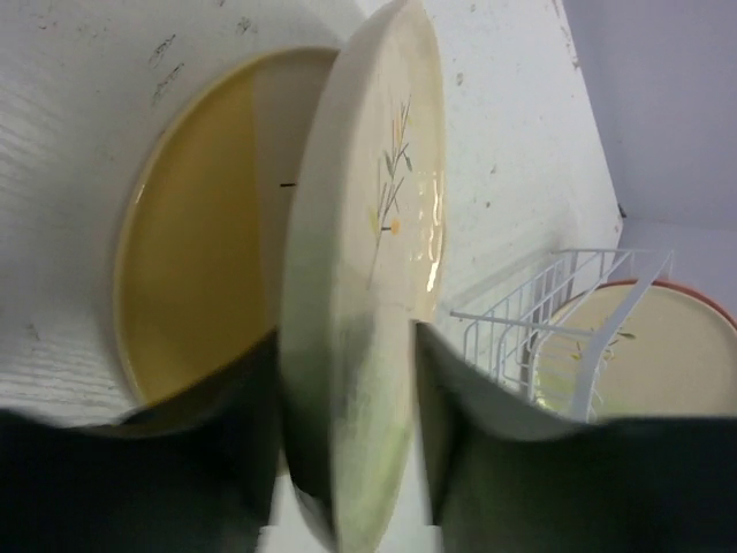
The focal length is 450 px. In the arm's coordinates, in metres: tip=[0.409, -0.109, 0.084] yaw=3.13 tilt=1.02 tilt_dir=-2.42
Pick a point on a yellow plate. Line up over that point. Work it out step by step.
Yellow plate: at (196, 277)
Where the gripper would land: (233, 313)
Offset right in the image ≈ -0.015 m
Offset up in the image ≈ 0.018 m
Image right, in the arm's axes = (cos(yaw), sin(yaw)) = (cos(3.13), sin(3.13)) = (-1.000, 0.012)
Image up, in the arm's axes = (-sin(yaw), cos(yaw)) = (-0.012, -1.000)
Move = offset right * image right + offset up * image up = -0.015 * (-1.000, 0.012) + 0.018 * (-0.012, -1.000) = (0.015, -0.018) m
Goal = tip + move = (0.409, -0.109) + (0.015, -0.018) = (0.424, -0.127) m
Length of the move = sqrt(0.015^2 + (-0.018)^2) = 0.023 m
Lined up before the move (within 0.02 m)? 0.023 >= 0.02, so no
